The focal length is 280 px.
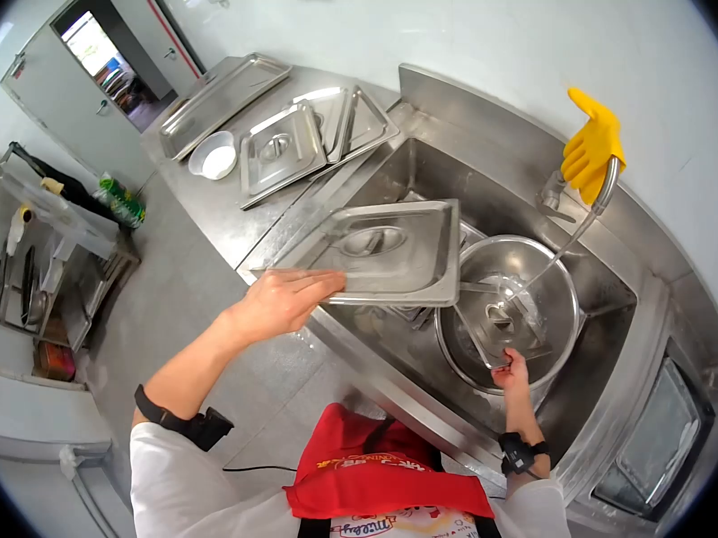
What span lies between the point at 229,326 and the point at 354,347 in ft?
1.042

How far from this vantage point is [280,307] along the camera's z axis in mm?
264

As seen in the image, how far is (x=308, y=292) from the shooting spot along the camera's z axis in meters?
0.277

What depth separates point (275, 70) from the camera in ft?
3.215

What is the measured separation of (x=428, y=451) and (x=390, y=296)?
429mm

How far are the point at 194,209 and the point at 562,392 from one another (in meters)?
1.274

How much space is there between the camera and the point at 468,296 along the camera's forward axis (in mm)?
775

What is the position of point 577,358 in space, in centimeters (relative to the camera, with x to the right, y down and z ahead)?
(69.0, 29.4, 63.5)

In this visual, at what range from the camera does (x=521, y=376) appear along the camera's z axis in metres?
0.454

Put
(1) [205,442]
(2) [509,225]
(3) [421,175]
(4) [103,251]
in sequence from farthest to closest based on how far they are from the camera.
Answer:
(4) [103,251] > (3) [421,175] > (2) [509,225] > (1) [205,442]

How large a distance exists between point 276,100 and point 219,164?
0.364 metres

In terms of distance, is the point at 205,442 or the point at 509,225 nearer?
the point at 205,442

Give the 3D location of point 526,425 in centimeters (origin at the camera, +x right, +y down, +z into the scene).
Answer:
(29.2, 27.7, 35.8)

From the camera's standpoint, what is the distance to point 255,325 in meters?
0.272

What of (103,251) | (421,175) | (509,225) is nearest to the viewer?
(509,225)

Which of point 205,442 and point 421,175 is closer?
point 205,442

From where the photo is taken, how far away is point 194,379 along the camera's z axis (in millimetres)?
249

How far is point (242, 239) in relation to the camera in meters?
0.655

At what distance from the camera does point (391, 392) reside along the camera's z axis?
50.7 cm

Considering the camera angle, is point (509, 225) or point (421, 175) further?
point (421, 175)

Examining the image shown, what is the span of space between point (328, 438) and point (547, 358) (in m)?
0.644

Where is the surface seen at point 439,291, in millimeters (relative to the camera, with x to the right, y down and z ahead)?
(76, 22, 255)

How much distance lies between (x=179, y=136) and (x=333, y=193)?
91.9cm
